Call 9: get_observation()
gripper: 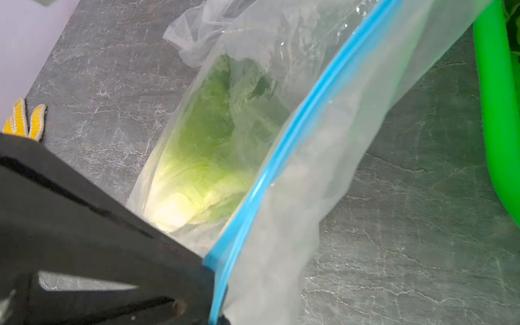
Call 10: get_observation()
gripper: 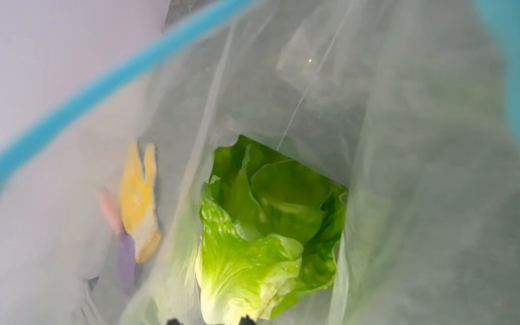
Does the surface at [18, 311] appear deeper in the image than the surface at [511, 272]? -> Yep
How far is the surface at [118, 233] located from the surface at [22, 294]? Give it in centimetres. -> I'd say 21.2cm.
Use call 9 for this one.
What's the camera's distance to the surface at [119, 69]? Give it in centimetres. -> Around 45.8cm.
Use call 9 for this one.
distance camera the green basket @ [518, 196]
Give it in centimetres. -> The depth is 18.3cm.
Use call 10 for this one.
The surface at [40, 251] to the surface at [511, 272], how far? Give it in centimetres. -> My estimate is 63.8cm.
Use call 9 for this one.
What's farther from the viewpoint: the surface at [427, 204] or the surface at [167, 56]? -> It's the surface at [167, 56].
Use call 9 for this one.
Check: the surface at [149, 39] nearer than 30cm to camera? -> Nope
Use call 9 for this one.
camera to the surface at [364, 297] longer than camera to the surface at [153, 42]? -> Nope
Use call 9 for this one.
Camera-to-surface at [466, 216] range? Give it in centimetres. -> About 27.2cm from the camera.
